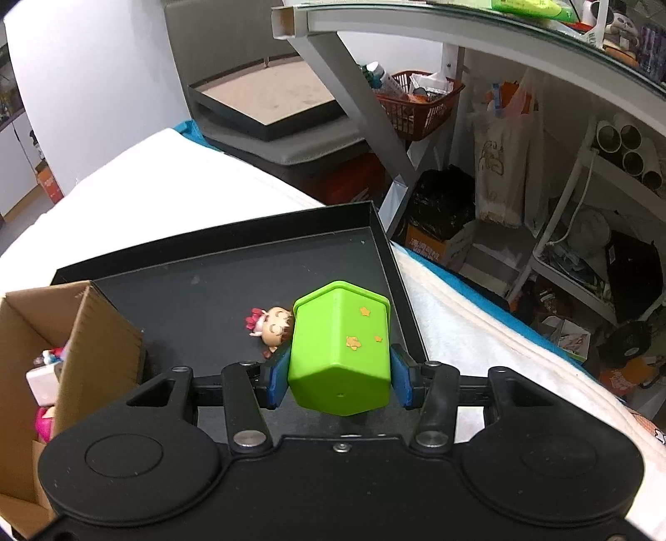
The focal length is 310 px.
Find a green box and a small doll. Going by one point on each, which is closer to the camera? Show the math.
Green box: at (341, 352), depth ≈ 11.3 cm
Small doll: at (271, 325), depth ≈ 22.5 cm
Depths: 11.3 < 22.5
Answer: green box
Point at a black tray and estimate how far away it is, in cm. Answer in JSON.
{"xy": [233, 266], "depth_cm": 29.9}
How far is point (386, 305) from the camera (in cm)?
14.3
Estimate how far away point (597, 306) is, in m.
0.456
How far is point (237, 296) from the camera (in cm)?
27.9
